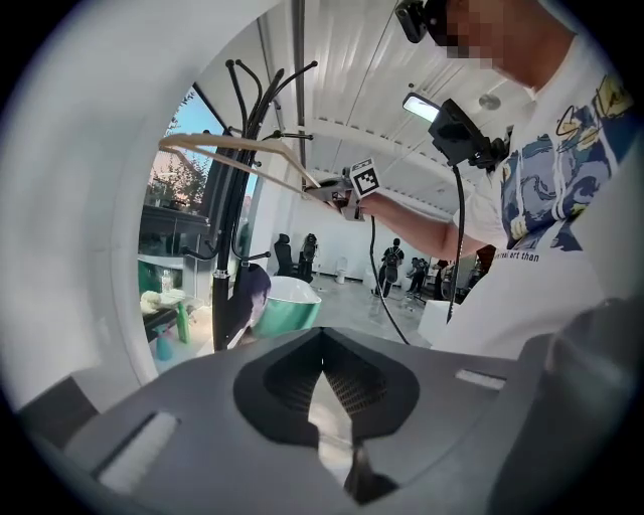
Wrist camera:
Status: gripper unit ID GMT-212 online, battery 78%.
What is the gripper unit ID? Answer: The gripper unit ID is GMT-212.
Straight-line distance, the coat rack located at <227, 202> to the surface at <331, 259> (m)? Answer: It comes to 4.34 metres.
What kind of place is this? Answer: It looks like a large, bright indoor workspace with white walls and a pale floor.
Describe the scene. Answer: A person in a patterned shirt uses a hand-held gripper to hold a hanger near a black coat rack. A green and white tub and some bottles are nearby, with a window on the left. Other people and dark chairs can be seen farther back in the room.
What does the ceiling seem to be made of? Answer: It seems to be made of corrugated metal panels.
